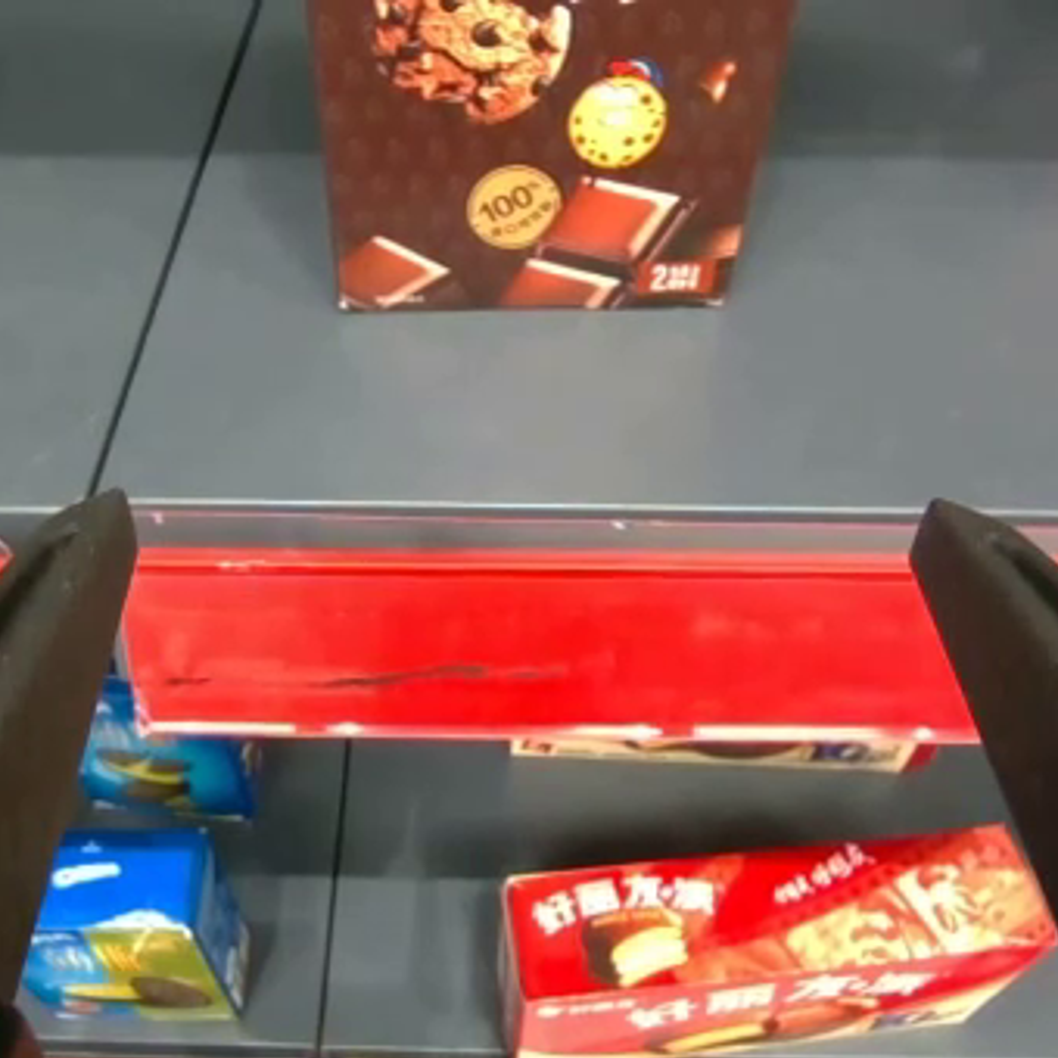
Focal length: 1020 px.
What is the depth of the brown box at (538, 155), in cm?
20.5
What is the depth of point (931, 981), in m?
0.44
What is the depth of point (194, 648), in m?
0.20
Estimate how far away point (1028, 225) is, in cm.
25.2
